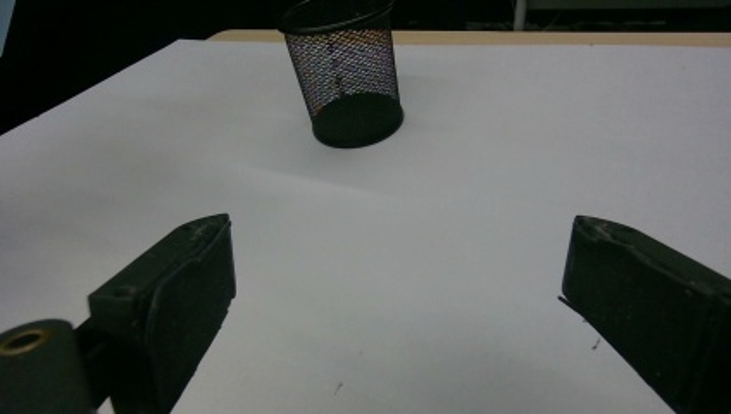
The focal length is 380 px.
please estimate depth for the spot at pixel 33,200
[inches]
Looking through the camera, the spot at pixel 33,200 is about 13.1 inches away.

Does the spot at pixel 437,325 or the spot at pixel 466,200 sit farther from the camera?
Of the spot at pixel 437,325 and the spot at pixel 466,200, the camera is farther from the spot at pixel 466,200.

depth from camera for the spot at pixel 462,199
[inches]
The distance from the camera to the spot at pixel 462,199 comes out to 9.8 inches.

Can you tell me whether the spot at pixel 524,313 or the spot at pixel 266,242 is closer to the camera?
Between the spot at pixel 524,313 and the spot at pixel 266,242, the one more in the foreground is the spot at pixel 524,313.

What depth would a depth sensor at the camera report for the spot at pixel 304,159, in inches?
The spot at pixel 304,159 sits 12.3 inches from the camera.

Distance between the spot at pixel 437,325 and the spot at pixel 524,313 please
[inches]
In the real scene, the spot at pixel 437,325 and the spot at pixel 524,313 are separated by 1.7 inches, point to point.

